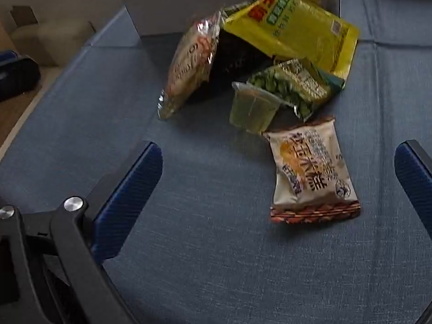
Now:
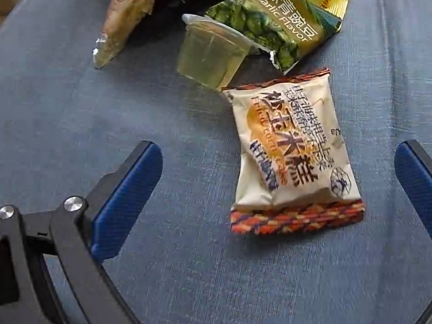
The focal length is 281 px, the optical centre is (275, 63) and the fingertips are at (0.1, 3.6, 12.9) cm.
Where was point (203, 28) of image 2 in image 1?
[247, 92]
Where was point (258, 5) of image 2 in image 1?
[284, 75]
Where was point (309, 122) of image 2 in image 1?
[320, 151]
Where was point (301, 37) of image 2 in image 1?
[314, 95]
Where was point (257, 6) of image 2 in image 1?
[284, 76]
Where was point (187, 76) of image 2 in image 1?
[236, 125]
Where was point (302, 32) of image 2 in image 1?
[315, 92]
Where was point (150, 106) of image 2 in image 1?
[208, 146]
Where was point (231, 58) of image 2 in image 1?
[268, 111]
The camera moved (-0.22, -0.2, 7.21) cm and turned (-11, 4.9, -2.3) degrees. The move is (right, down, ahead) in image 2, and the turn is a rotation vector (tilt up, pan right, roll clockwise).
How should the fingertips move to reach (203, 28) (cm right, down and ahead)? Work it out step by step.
In image 1: (247, 92)
Lens distortion: too large to triangulate
Estimated depth ≈ 14.2 cm
Right of the camera = (x - centre x) * depth / focal length = (203 - 275) * 14.2 / 281 = -3.6 cm
Down from the camera = (y - centre y) * depth / focal length = (28 - 63) * 14.2 / 281 = -1.8 cm
From the fingertips = (right, down, depth) - fingertips = (-3.6, -1.8, 14.2) - (0.1, 3.6, 12.9) = (-3.7, -5.4, 1.3) cm
Between the fingers? no
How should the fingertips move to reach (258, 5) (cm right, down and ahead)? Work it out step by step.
In image 1: (284, 75)
Lens distortion: too large to triangulate
Estimated depth ≈ 15.2 cm
Right of the camera = (x - centre x) * depth / focal length = (258 - 275) * 15.2 / 281 = -0.9 cm
Down from the camera = (y - centre y) * depth / focal length = (5 - 63) * 15.2 / 281 = -3.1 cm
From the fingertips = (right, down, depth) - fingertips = (-0.9, -3.1, 15.2) - (0.1, 3.6, 12.9) = (-1.0, -6.7, 2.3) cm
Between the fingers? no
